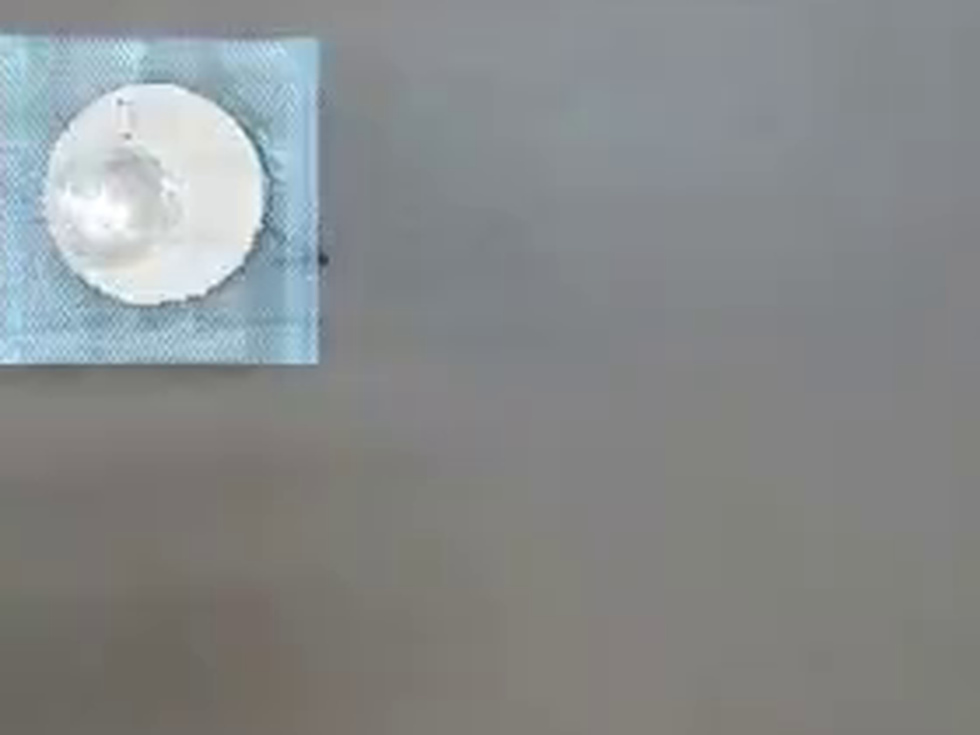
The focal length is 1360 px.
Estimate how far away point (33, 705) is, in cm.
65.6
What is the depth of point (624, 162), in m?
0.638
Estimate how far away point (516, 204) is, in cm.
64.0
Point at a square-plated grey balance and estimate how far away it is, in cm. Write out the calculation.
Pixel: (54, 316)
Edges: (155, 40), (155, 362)
Apparent size = 362 − 40 = 322 px
Physical size ≈ 12.3 cm
Depth = focal length × physical size / apparent size = 1360 × 12.3 / 322 = 52.0 cm
